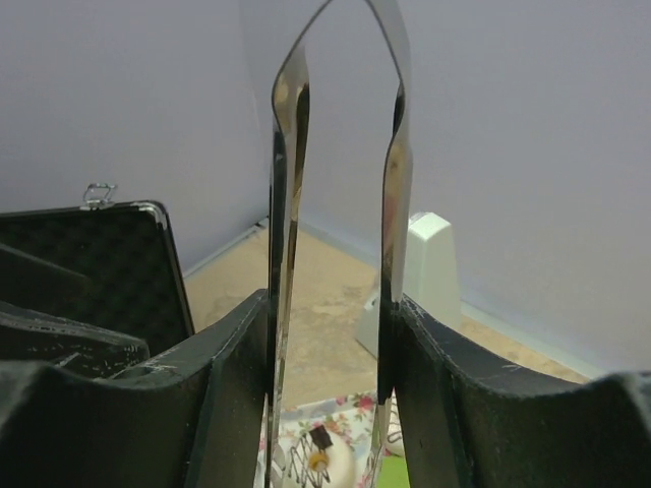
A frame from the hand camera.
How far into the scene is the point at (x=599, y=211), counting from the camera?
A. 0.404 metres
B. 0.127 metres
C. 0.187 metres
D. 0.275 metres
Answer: A
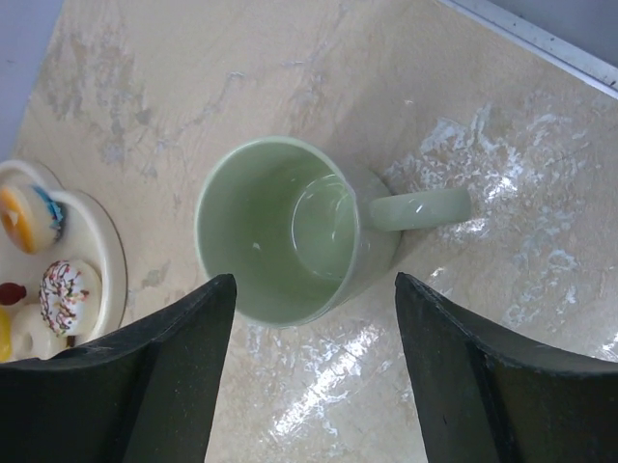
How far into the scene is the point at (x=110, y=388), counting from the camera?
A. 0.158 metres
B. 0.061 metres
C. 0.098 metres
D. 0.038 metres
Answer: B
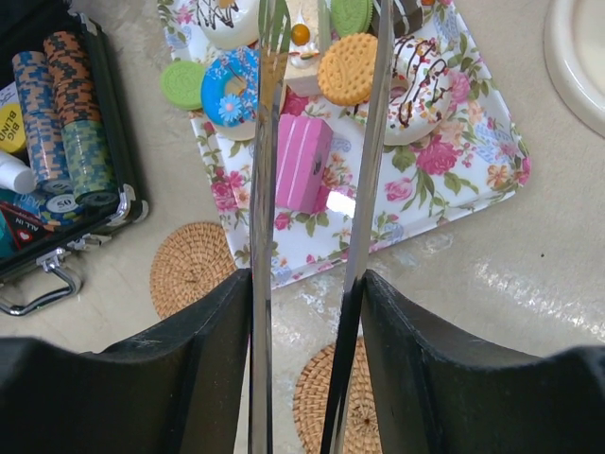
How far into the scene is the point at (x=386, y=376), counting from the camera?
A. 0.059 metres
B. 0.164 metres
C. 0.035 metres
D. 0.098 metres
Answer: D
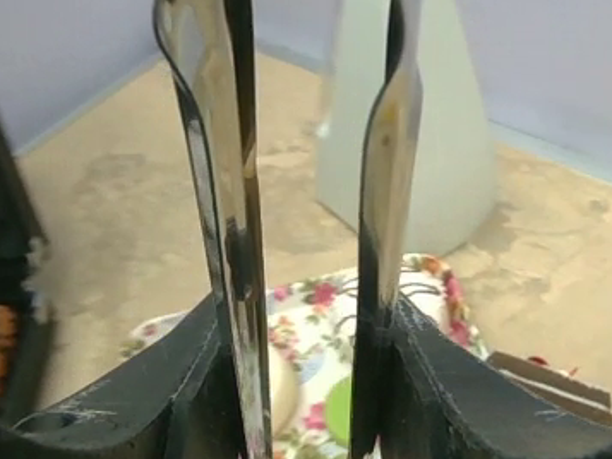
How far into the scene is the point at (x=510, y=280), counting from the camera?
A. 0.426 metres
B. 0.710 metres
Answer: A
